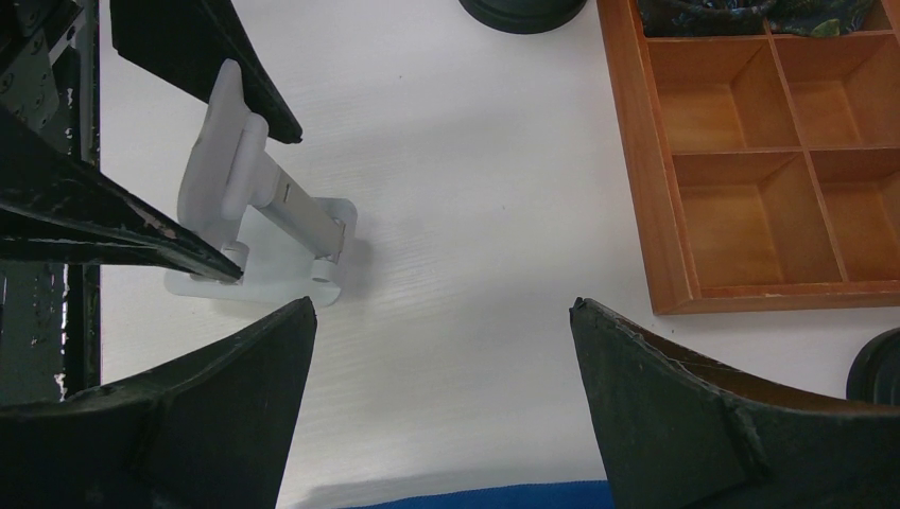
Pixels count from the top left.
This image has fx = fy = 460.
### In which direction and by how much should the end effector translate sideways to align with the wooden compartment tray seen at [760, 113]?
In the left-right direction, the wooden compartment tray is displaced from the claw by 214 millimeters to the right.

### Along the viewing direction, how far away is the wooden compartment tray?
The distance between the lens and the wooden compartment tray is 309 millimeters.

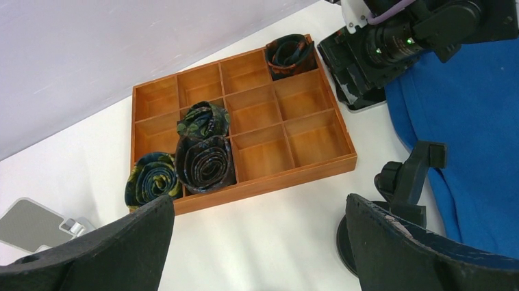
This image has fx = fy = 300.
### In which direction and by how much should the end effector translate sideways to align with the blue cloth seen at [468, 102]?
In the left-right direction, the blue cloth is displaced from the claw by 301 millimeters to the right.

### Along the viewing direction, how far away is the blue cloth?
The distance between the lens and the blue cloth is 424 millimeters.

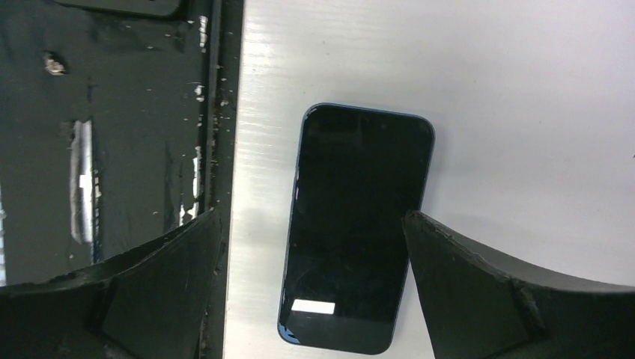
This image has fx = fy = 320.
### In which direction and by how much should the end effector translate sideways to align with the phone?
In the left-right direction, the phone is displaced from the claw by 28 millimeters to the right.

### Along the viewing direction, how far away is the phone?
The distance between the lens and the phone is 175 millimeters.

